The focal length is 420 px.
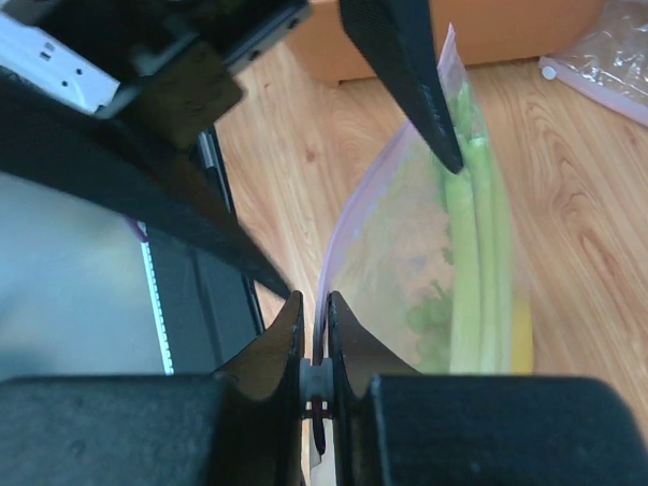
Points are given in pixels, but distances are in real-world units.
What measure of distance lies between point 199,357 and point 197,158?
0.267 meters

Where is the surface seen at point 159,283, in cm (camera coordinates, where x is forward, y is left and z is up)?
(53.9, 21.4, -5.2)

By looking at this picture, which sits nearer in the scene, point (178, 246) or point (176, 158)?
point (176, 158)

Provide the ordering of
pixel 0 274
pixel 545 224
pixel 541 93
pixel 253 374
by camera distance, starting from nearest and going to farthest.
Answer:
1. pixel 253 374
2. pixel 545 224
3. pixel 541 93
4. pixel 0 274

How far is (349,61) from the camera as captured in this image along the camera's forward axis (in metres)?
0.476

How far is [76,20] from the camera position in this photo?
0.108m

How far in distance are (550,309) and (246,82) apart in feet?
1.562

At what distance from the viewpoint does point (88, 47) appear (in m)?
0.116

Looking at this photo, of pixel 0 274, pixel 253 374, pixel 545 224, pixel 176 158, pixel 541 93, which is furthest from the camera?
pixel 0 274

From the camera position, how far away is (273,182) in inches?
21.07

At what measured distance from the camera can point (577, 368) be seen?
0.395m

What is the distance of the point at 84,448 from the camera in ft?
0.099

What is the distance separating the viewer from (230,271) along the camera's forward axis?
0.518 m

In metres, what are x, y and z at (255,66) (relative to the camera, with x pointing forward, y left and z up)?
(0.587, 0.097, 0.250)

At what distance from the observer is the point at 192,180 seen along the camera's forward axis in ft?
0.546

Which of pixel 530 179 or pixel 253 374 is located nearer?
pixel 253 374

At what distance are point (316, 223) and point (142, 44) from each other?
1.261ft

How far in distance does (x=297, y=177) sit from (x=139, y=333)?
11.23 inches

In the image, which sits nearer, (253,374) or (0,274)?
(253,374)

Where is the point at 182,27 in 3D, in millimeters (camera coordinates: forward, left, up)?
(130, 45, 68)

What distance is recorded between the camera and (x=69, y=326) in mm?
566

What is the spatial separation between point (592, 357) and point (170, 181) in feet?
1.379

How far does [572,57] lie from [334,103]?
26.9 cm
